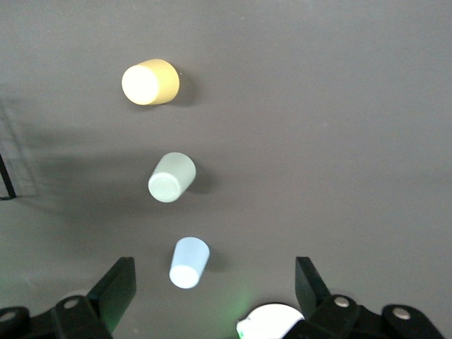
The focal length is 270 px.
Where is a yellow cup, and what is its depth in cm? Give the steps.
Position in the image: (150, 81)
Edge pixels: (147, 61), (154, 104)
Apparent size = sqrt((154 - 147)^2 + (104 - 61)^2) = 44 px
Physical size ≈ 6.8 cm
Depth = focal length * physical size / apparent size = 270 * 6.8 / 44 = 41.7 cm
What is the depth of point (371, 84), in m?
0.46
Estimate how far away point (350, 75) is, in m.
0.45
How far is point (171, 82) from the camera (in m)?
0.45
